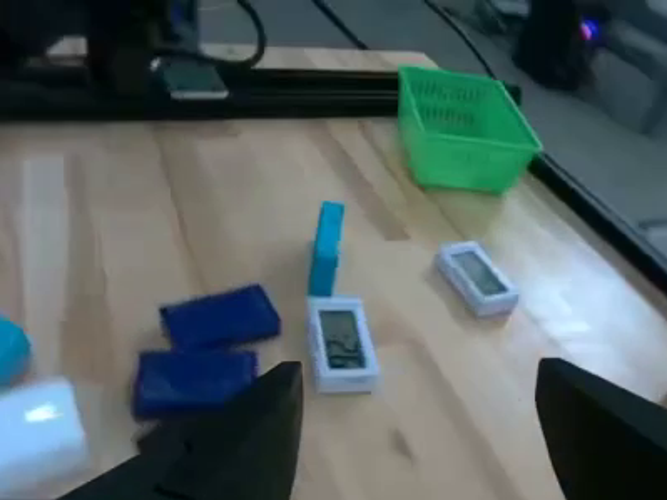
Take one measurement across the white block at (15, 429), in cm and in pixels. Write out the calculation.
True span: about 4.3 cm
Edges: (5, 393), (31, 488)
Apparent span = sqrt((31 - 5)^2 + (488 - 393)^2) = 98 px
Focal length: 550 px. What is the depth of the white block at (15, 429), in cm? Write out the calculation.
Distance from the camera = focal length * true span / apparent span = 550 * 4.3 / 98 = 24.1 cm
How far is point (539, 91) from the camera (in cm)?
321.1
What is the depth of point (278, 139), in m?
0.501
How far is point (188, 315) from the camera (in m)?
0.305
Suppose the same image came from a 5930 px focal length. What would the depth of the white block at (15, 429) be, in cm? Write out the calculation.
Distance from the camera = focal length * true span / apparent span = 5930 * 4.3 / 98 = 260.2 cm
